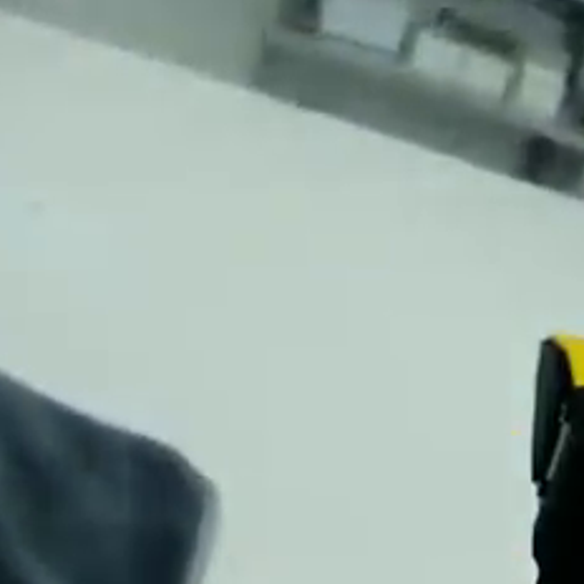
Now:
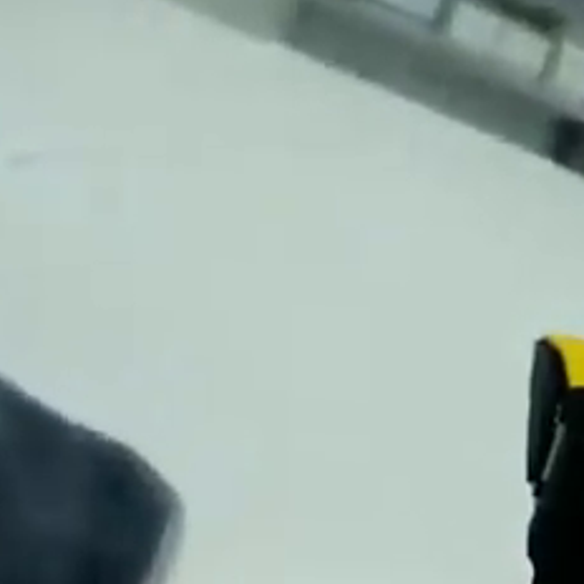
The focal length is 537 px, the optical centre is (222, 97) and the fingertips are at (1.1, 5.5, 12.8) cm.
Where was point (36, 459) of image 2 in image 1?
[87, 462]
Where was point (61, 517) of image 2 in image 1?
[118, 510]
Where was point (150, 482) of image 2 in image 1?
[191, 478]
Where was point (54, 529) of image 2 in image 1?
[113, 522]
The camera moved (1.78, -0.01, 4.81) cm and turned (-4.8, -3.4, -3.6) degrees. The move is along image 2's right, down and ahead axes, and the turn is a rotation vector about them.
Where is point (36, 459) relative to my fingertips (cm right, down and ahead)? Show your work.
In image 1: (87, 462)
Lens distortion: too large to triangulate
Estimated depth ~ 18.8 cm
Right of the camera ~ -8.3 cm
Down from the camera ~ 16.1 cm
Offset = (right, down, depth) - fingertips = (-8.3, 16.1, 18.8) - (1.1, 5.5, 12.8) = (-9.4, 10.6, 6.0) cm
Would the fingertips close on that exact spot? no
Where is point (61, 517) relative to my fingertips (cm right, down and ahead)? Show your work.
In image 1: (118, 510)
Lens distortion: too large to triangulate
Estimated depth ~ 16.6 cm
Right of the camera ~ -6.7 cm
Down from the camera ~ 17.6 cm
Offset = (right, down, depth) - fingertips = (-6.7, 17.6, 16.6) - (1.1, 5.5, 12.8) = (-7.8, 12.1, 3.8) cm
Would the fingertips close on that exact spot? no
